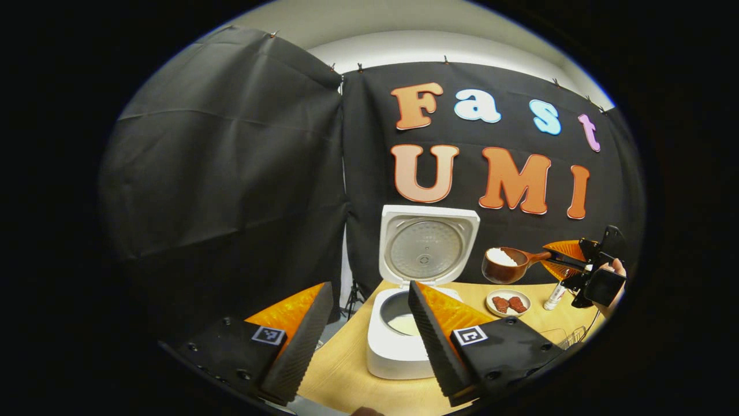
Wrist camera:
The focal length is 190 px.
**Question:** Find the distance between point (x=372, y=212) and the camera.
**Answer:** 41.3 inches

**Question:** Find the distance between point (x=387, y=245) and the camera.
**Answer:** 18.0 inches

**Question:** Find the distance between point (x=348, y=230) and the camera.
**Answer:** 43.4 inches

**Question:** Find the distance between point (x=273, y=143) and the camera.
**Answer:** 23.2 inches

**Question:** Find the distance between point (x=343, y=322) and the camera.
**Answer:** 52.1 inches

